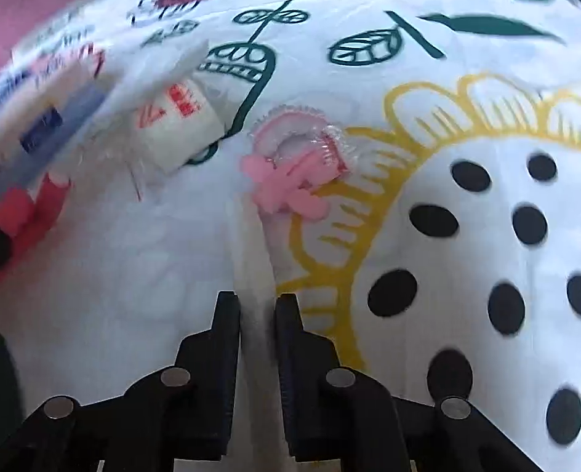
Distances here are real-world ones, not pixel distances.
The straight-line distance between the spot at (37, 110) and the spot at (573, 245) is 31.5 cm.
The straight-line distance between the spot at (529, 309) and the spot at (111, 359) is 16.3 cm.
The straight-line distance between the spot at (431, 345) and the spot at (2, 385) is 19.0 cm.
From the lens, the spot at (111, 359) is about 13.8 cm away.
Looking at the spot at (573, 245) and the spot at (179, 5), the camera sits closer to the spot at (573, 245).
